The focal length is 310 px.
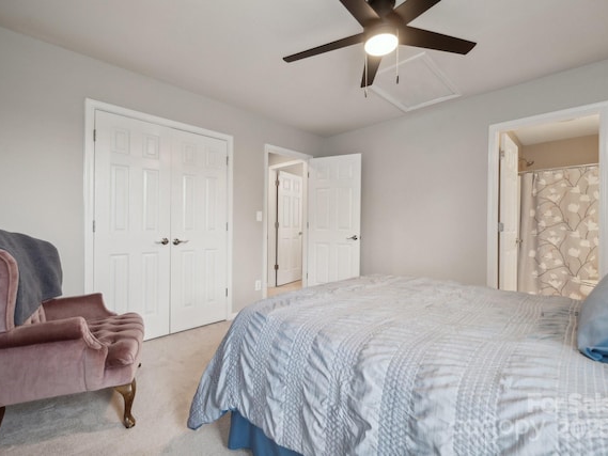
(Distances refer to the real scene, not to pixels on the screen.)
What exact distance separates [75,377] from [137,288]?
4.50ft

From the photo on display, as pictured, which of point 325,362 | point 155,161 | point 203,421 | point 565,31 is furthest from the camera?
point 155,161

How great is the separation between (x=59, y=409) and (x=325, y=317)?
5.47 ft

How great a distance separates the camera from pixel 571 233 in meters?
3.82

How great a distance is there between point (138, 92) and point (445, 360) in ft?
10.2

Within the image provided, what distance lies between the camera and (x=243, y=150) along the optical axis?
3558mm

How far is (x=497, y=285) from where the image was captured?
308cm

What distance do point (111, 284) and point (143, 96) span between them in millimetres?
1712

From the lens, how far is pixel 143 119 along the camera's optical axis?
2.76m

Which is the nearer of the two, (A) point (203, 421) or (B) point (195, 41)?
(A) point (203, 421)

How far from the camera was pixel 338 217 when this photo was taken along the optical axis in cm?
411

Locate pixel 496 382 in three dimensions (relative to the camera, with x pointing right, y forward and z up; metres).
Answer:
(0.50, 0.82, -0.41)

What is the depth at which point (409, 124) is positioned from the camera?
3.67 metres

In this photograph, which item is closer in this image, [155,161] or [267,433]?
[267,433]

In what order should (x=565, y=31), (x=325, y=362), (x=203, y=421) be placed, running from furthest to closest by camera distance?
(x=565, y=31) → (x=203, y=421) → (x=325, y=362)

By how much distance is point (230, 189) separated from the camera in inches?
135

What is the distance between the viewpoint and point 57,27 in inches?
81.5

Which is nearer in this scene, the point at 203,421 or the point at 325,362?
the point at 325,362

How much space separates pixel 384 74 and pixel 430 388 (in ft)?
8.70

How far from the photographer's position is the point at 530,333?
3.77 feet

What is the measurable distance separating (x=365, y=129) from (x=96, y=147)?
10.1 feet

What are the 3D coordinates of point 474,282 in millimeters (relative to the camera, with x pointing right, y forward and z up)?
(1744, 3178, -557)

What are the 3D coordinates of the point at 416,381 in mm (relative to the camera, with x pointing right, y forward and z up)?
(319, 882, -439)
